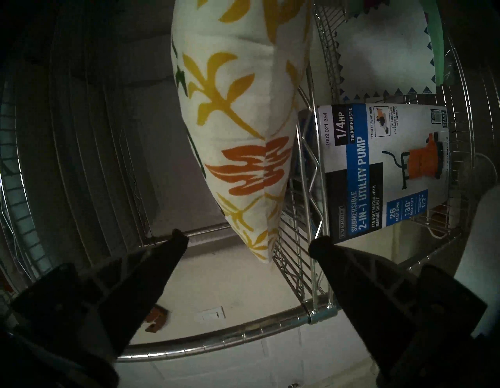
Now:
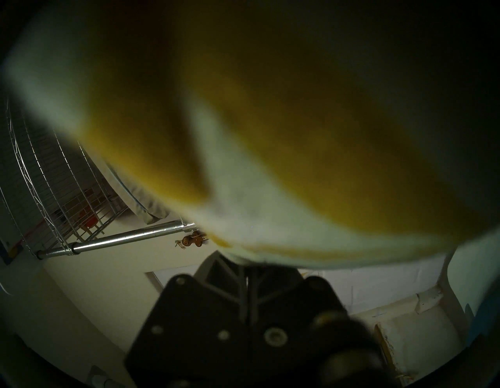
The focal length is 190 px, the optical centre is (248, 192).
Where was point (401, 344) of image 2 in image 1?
out of view
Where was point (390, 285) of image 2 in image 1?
[342, 354]
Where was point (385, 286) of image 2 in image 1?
[336, 356]
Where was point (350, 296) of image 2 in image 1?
[301, 371]
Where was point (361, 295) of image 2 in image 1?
[313, 368]
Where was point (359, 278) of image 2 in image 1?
[309, 353]
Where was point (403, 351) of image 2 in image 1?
out of view
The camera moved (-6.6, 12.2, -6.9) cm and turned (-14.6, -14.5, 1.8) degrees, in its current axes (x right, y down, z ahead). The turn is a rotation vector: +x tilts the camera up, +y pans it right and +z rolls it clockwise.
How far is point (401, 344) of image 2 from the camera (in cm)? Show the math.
Match in image 1: out of view, so can't triangulate
Depth by eye ~ 103.1 cm
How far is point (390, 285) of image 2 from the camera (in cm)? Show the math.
Match in image 1: (342, 354)
Lens distortion: too large to triangulate
Depth by eye ~ 116.5 cm
